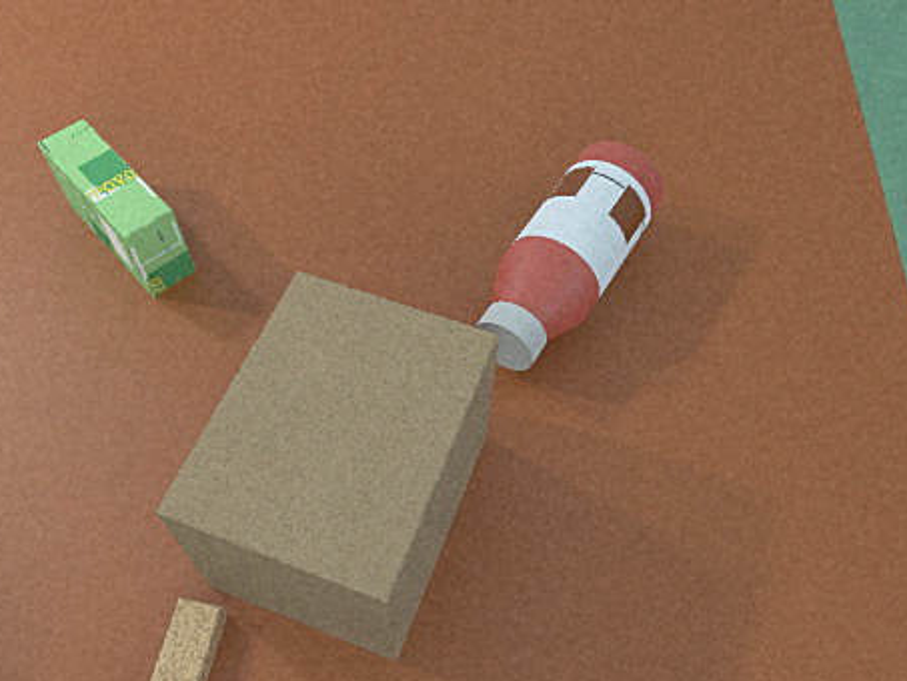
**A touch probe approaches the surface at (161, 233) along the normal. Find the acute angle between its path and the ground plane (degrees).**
0°

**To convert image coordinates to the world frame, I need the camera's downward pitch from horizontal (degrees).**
57°

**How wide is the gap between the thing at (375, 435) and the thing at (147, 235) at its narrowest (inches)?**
3.6 in

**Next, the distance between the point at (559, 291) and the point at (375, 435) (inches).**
4.9 in

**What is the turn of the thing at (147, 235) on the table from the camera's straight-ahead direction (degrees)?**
44°

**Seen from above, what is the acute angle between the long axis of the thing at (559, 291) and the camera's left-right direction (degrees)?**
58°

